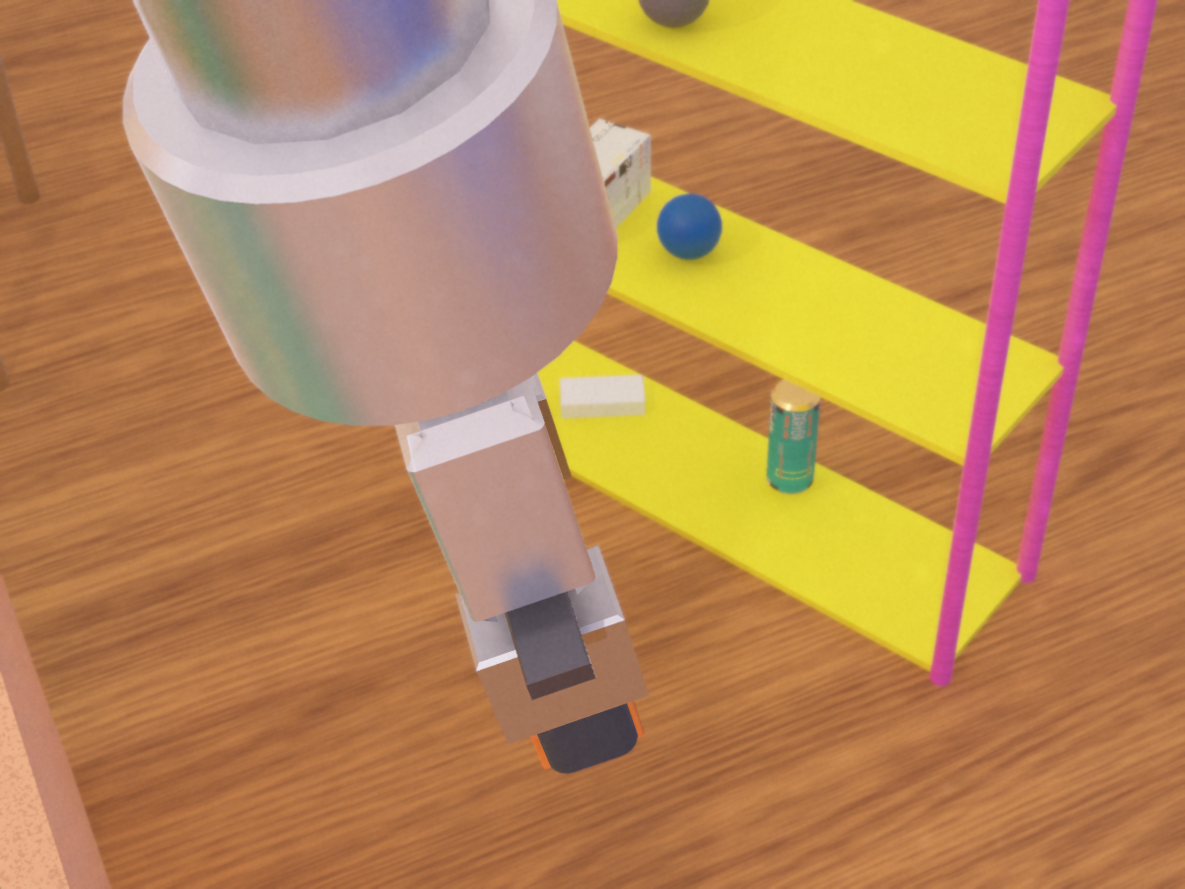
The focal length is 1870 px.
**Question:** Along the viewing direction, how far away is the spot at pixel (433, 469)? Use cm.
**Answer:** 32.5 cm.

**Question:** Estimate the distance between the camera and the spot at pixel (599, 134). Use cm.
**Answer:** 194.3 cm.

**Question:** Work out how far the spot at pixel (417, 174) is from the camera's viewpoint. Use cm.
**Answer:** 28.4 cm.

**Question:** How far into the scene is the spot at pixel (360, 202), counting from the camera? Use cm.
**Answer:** 28.5 cm.

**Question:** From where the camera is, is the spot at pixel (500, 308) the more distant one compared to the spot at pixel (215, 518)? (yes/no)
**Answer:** No.

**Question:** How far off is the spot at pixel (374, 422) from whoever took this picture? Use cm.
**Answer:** 32.2 cm.

